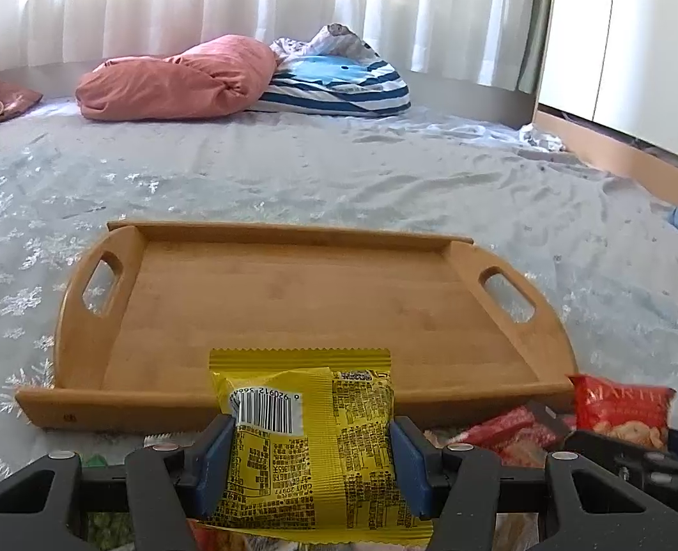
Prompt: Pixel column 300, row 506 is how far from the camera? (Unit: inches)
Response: 5.1 inches, roughly.

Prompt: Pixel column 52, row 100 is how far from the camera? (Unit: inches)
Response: 54.0 inches, roughly.

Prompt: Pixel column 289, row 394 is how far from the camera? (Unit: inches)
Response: 6.3 inches, roughly.

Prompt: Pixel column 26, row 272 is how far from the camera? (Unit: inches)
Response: 13.8 inches, roughly.

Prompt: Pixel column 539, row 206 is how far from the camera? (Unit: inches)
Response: 29.7 inches, roughly.

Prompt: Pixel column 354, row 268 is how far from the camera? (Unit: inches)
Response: 17.2 inches, roughly.

